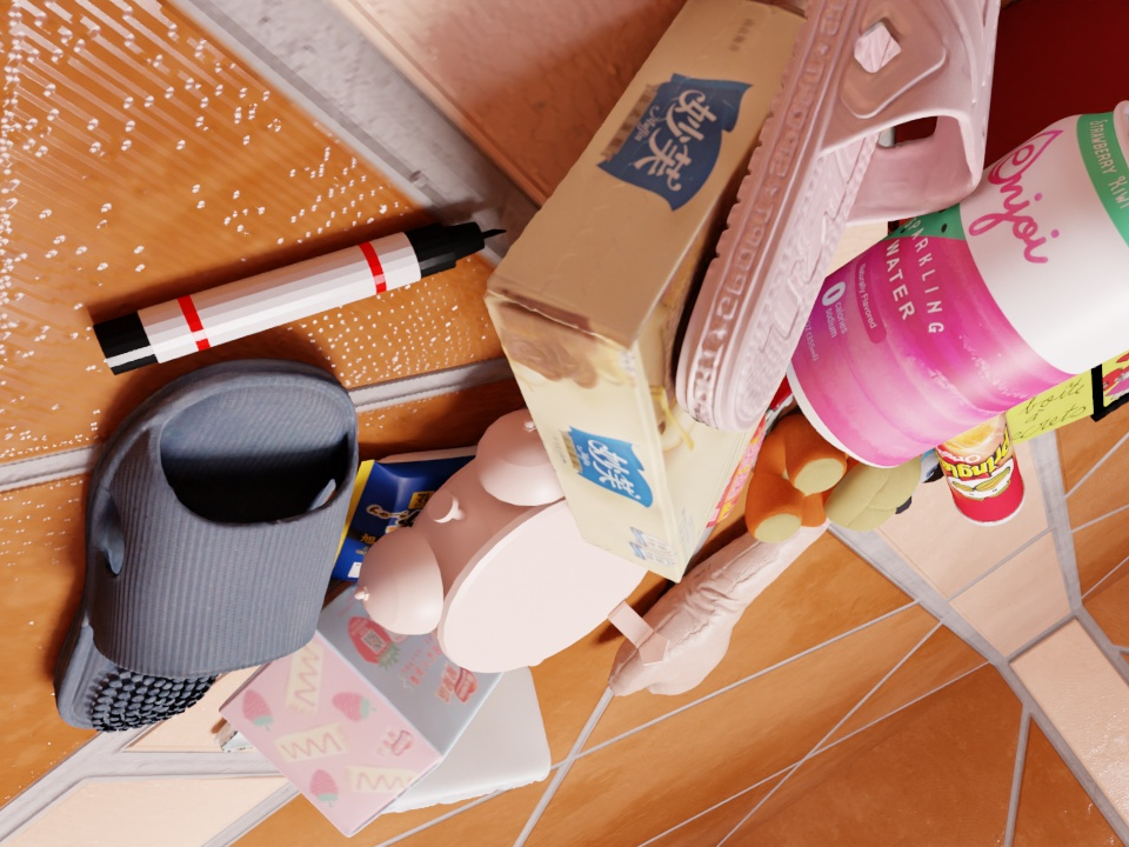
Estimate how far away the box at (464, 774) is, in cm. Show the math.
Endpoints: (217, 745), (535, 688)
Actual span ≈ 21.1 cm
Apparent span = √((535 - 217)² + (745 - 688)²) = 323 px
Focal length ≈ 1080 px
Distance from the camera = focal length × actual span / apparent span = 1080 × 21.1 / 323 = 70.6 cm
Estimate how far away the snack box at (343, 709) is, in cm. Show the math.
Endpoints: (432, 635), (289, 780)
Actual span ≈ 10.7 cm
Apparent span = √((432 - 289)² + (780 - 635)²) = 204 px
Distance from the camera = focal length × actual span / apparent span = 1080 × 10.7 / 204 = 56.6 cm
